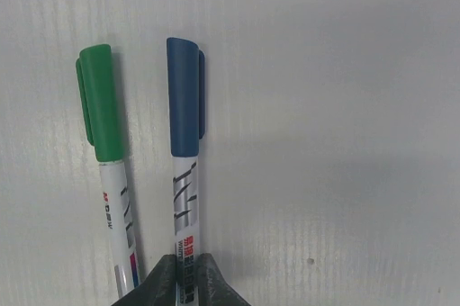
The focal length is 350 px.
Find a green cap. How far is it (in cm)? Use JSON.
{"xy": [95, 58], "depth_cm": 12.3}
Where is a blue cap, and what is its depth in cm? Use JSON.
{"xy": [185, 59], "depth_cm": 12.2}
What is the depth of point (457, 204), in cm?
14.5
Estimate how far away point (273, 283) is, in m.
0.156
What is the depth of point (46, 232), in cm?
15.1
